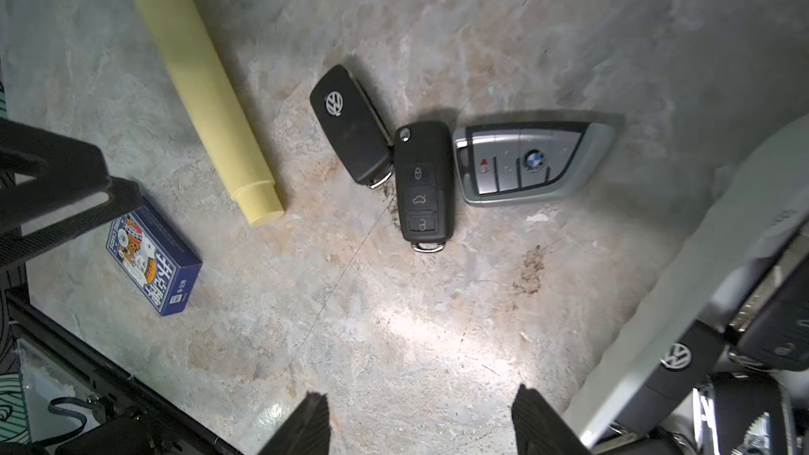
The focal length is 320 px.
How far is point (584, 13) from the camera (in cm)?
16.1
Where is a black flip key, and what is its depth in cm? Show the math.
Pixel: (425, 167)
Edges: (396, 188), (453, 185)
Size in pixels = √((453 − 396)² + (188 − 185)²) = 57 px
Real size ≈ 3.4 cm
Distance = focal length × real size / size in pixels = 320 × 3.4 / 57 = 19.1 cm
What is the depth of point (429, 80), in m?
0.192
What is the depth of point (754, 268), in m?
0.144
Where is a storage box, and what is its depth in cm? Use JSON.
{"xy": [144, 245], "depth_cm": 27.7}
